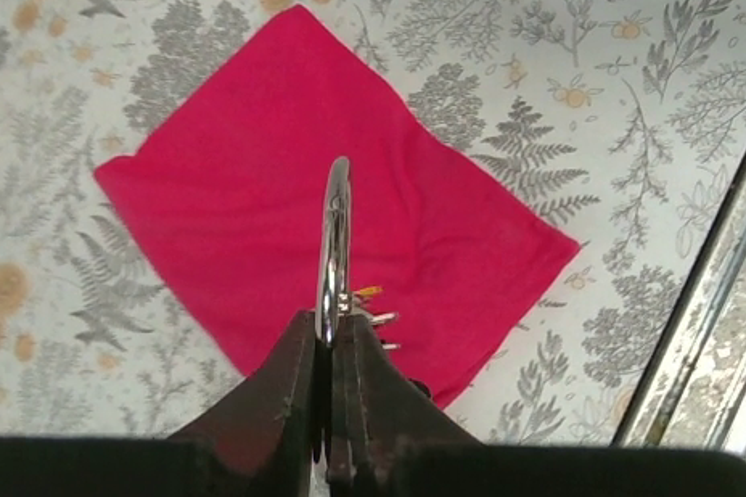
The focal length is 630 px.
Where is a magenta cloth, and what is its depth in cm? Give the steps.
Pixel: (217, 198)
Endpoints: (221, 347), (416, 121)
Size in pixels = √((416 − 221)² + (347 − 121)²) = 298 px
Real size ≈ 21.2 cm
Distance from the camera = focal length × real size / size in pixels = 630 × 21.2 / 298 = 44.8 cm
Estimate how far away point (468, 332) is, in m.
0.394
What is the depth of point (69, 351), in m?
0.497
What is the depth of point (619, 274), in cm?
39.4
